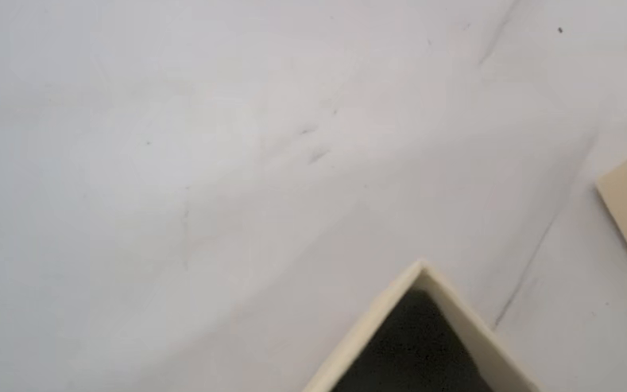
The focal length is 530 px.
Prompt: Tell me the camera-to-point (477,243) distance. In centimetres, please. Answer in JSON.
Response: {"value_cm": 15.1}

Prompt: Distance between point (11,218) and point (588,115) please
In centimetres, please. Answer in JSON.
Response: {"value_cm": 17.6}

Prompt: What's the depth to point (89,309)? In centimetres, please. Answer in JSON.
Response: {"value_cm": 12.5}

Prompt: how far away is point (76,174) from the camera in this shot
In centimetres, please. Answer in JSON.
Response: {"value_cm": 13.7}

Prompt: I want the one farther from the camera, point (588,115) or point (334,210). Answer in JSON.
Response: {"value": "point (588,115)"}

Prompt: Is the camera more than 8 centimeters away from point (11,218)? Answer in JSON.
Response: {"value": true}

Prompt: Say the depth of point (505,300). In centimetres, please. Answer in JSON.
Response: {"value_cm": 14.5}

